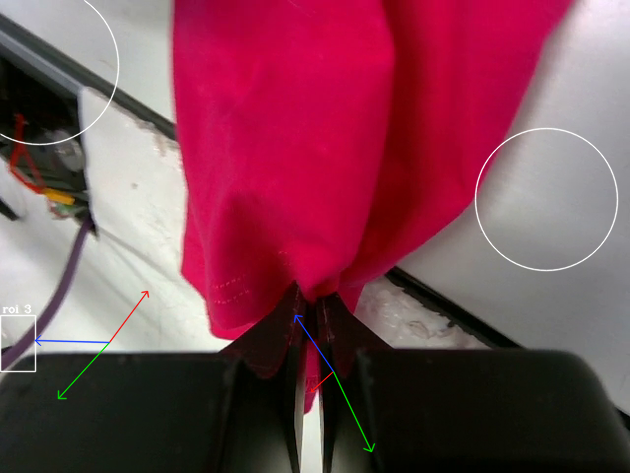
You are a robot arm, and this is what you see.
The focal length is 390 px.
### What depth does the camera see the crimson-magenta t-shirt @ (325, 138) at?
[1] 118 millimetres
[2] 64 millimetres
[1]

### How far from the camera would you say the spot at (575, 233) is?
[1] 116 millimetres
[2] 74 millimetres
[1]

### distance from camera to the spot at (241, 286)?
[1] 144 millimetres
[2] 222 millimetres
[1]

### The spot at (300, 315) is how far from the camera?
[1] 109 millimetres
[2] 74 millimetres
[1]

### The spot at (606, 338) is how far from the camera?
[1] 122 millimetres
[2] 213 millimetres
[1]

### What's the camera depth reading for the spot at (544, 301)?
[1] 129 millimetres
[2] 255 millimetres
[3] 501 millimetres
[1]

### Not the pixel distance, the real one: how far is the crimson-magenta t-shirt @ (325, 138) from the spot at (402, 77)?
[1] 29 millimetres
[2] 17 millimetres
[1]

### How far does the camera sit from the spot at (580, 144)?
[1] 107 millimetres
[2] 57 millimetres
[1]

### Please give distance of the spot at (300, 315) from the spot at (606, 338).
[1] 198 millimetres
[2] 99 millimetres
[2]

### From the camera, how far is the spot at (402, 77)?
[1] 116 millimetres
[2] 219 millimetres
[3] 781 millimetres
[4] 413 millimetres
[1]

